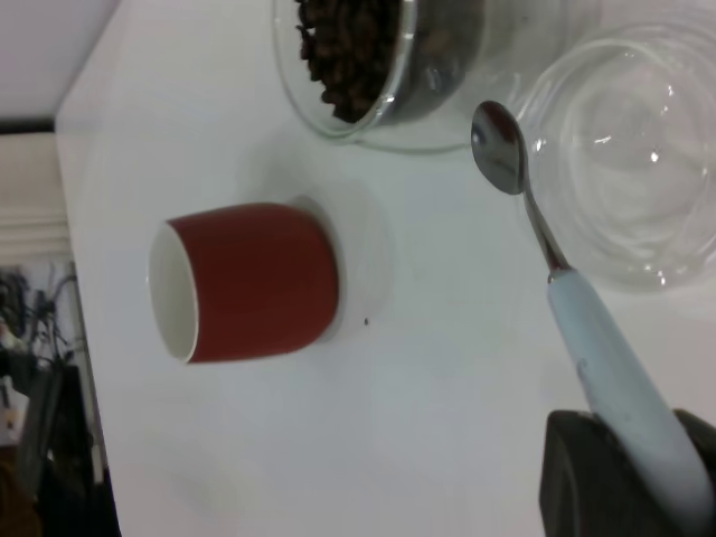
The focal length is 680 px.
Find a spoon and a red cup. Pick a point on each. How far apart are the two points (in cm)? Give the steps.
Spoon: pixel (622, 396), depth ≈ 11.2 cm
Red cup: pixel (244, 276), depth ≈ 35.6 cm
Gap in the image plane ≈ 10.3 cm
Depth gap = 35.6 - 11.2 = 24.4 cm
Straight-line distance = sqrt(gap in the image plane^2 + depth gap^2) = sqrt(10.3^2 + 24.4^2) = 26.5 cm
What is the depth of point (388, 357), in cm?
36.8
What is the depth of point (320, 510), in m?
0.456
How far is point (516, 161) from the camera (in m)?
0.191
